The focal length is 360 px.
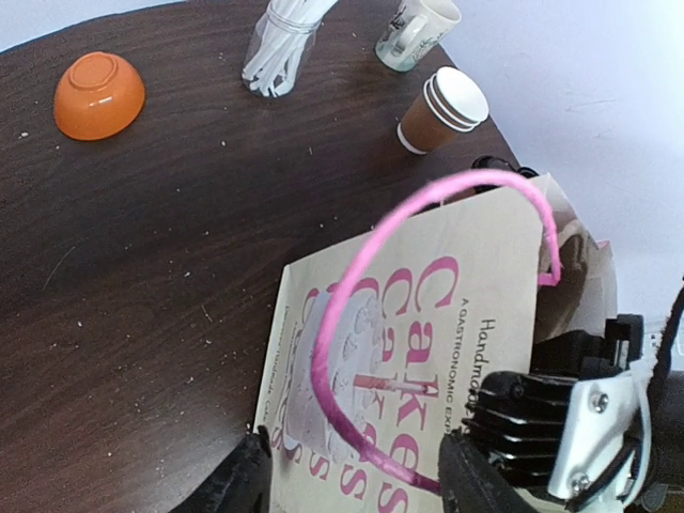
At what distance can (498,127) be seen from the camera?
690 mm

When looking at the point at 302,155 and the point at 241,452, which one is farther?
the point at 302,155

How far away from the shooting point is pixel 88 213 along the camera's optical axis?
0.298 m

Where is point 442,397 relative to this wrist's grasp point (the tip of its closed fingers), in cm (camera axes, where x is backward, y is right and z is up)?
(-4.2, 3.6, 0.0)

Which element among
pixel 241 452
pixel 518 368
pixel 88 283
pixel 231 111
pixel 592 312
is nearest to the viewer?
pixel 241 452

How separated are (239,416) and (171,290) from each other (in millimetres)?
140

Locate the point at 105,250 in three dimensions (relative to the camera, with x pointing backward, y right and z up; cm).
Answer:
(-29.9, -24.5, 1.6)

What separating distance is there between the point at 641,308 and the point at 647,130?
34.7 centimetres

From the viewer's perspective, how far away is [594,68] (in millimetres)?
473

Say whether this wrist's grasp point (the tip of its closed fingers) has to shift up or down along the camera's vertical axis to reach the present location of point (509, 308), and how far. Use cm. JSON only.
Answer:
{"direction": "up", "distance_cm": 3.7}

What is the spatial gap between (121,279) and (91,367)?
3.56 inches

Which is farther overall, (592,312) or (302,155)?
(302,155)

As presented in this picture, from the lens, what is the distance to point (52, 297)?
0.264 m

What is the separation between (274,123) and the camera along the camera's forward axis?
42.0 cm

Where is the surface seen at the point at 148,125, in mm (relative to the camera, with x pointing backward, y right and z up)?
(-348, -236, 163)

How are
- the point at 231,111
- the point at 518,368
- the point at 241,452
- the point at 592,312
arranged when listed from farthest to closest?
the point at 231,111 → the point at 592,312 → the point at 518,368 → the point at 241,452

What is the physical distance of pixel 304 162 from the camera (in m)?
0.424

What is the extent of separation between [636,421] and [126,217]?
0.413 metres

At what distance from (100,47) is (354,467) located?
54.9 cm

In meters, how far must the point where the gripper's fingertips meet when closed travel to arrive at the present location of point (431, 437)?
0.052

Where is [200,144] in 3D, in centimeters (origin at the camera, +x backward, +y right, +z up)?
(-37.1, -17.4, 14.0)

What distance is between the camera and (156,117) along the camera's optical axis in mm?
354

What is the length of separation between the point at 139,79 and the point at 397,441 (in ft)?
1.466

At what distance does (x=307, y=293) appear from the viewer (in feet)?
0.958

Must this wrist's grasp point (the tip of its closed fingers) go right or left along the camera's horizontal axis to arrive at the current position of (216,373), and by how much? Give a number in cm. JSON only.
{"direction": "left", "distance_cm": 13.2}

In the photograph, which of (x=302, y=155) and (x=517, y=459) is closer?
(x=517, y=459)

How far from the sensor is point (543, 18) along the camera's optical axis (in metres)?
0.500
